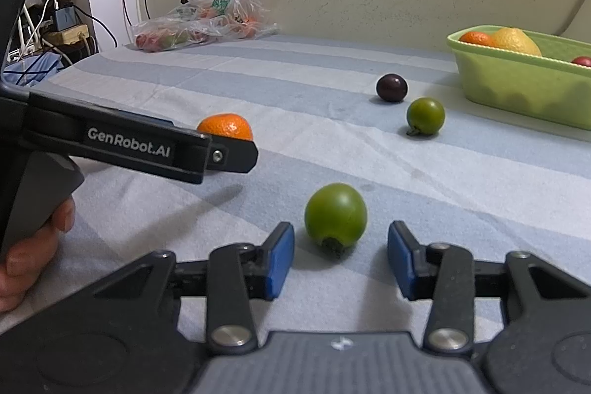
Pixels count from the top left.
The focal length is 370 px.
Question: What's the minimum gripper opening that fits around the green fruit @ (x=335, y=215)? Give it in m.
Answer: I'd estimate 0.025m.

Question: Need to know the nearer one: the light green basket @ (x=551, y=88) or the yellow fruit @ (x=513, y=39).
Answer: The light green basket is closer.

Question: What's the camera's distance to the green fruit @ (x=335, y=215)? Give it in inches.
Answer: Roughly 5.5in.

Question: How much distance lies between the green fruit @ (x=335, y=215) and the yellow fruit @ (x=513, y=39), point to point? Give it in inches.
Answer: Just about 9.9in.

